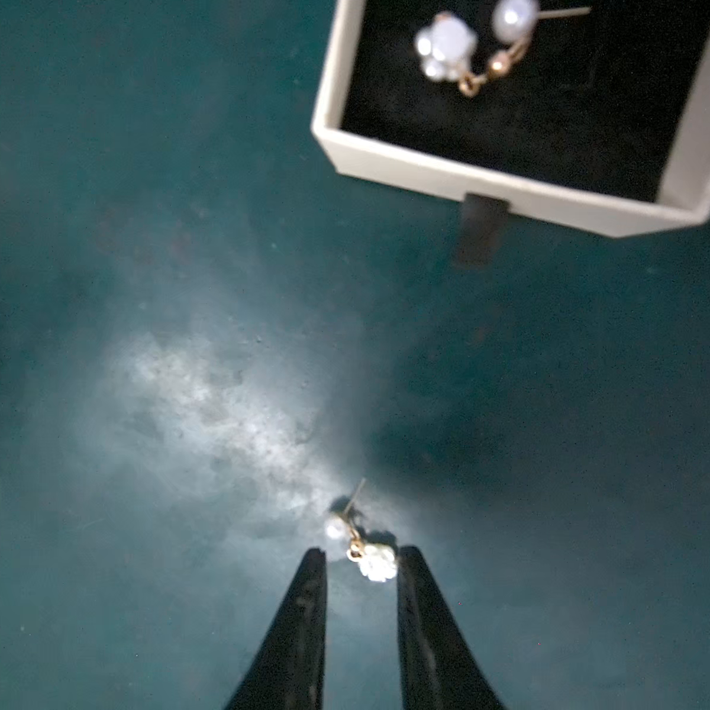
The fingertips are 0.035 m off the work surface.
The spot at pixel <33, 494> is 0.000 m above the work surface.
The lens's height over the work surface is 0.121 m.
